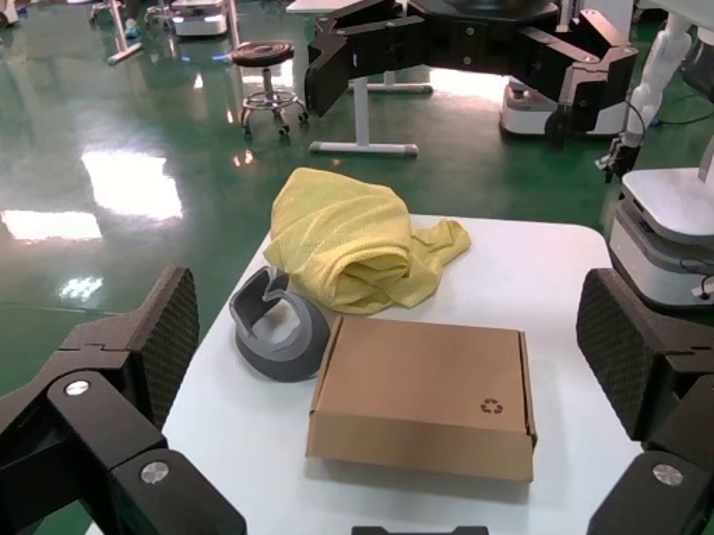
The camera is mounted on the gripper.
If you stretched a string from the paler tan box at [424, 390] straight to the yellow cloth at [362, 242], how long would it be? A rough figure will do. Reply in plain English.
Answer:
A straight line from the paler tan box at [424, 390] to the yellow cloth at [362, 242] would be 31 cm long.
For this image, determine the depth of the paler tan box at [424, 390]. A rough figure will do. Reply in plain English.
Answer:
Along the camera's viewing axis, the paler tan box at [424, 390] is 68 cm out.
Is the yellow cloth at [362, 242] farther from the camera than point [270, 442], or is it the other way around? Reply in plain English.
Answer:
Looking at the yellow cloth at [362, 242] and point [270, 442], the one further back is the yellow cloth at [362, 242].
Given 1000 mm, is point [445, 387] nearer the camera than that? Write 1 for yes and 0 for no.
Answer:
1
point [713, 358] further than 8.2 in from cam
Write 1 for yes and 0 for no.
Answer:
0
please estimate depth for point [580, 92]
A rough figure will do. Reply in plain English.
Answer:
Point [580, 92] has a depth from the camera of 25 cm.
